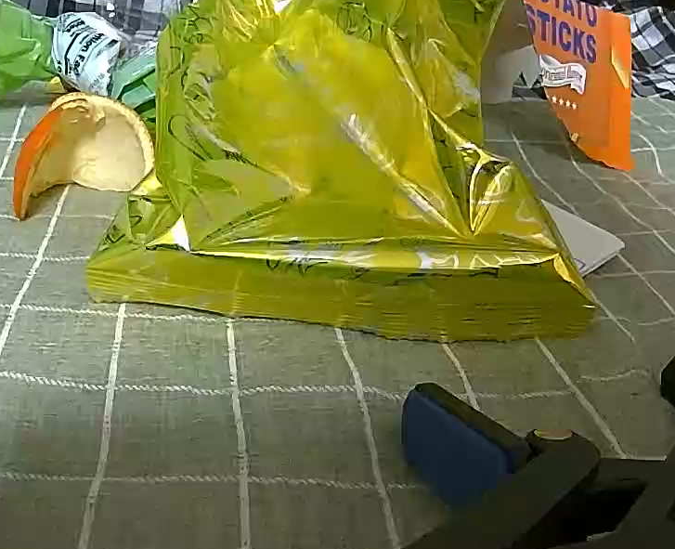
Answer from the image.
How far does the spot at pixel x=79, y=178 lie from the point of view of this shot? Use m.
Estimated at 0.250 metres.

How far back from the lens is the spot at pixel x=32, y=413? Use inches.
That's 5.7 inches.

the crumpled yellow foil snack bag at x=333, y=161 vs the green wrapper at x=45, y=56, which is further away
The green wrapper, by depth.

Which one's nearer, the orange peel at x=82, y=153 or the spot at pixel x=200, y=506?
Going with the spot at pixel x=200, y=506.

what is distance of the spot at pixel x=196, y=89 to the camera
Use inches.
I'd estimate 7.3 inches.

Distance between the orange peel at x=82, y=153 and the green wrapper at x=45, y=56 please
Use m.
Roughly 0.060 metres in a straight line.

